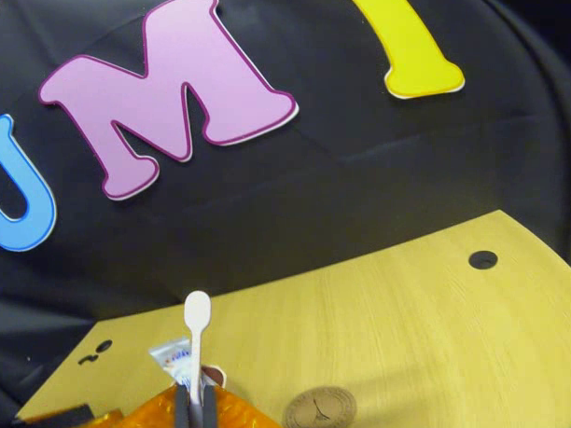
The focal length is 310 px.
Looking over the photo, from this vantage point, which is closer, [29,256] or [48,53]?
[48,53]

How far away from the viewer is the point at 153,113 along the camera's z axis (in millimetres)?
418

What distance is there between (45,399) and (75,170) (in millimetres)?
595

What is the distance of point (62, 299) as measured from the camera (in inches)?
23.61

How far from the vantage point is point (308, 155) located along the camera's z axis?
0.484 metres

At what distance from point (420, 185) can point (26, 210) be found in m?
0.788

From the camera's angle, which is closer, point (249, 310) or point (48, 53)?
point (48, 53)

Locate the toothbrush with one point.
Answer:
[196, 338]

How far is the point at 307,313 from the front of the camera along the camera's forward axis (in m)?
0.488

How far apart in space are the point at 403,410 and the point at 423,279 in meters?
0.258

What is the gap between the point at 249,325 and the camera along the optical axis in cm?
50.5

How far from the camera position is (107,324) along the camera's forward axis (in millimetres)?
659

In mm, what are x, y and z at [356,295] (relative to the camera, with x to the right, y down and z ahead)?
(128, 148, 490)

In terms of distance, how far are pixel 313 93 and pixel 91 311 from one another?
0.777 meters

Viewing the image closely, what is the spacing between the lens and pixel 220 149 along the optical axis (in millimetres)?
464

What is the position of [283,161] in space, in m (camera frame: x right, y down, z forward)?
(0.000, -0.096, 0.487)

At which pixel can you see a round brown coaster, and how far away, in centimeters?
[320, 414], 27.8 centimeters

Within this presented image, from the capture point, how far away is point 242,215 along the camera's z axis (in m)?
0.531
